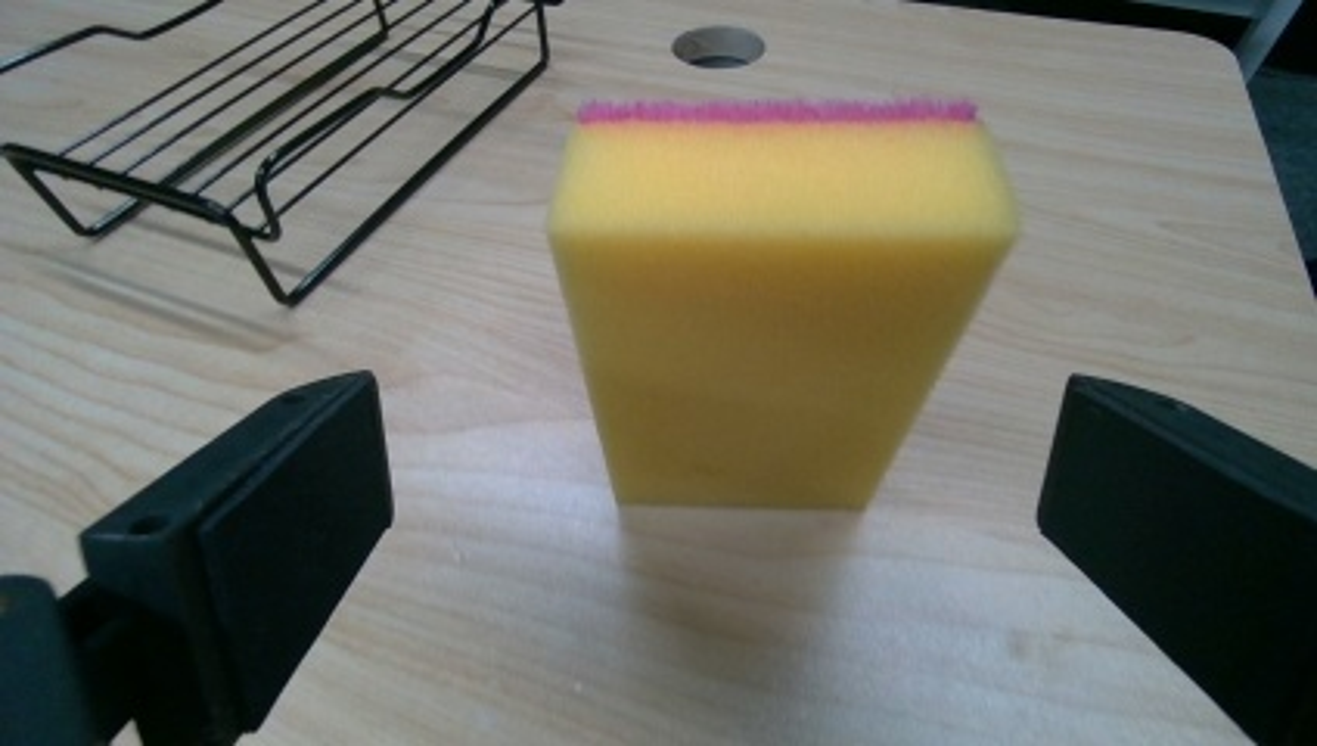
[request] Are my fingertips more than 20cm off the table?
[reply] no
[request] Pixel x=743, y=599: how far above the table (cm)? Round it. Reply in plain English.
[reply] Pixel x=743, y=599 is 0cm above the table.
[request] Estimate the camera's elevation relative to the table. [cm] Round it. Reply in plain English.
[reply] The lens's height over the table is 17cm.
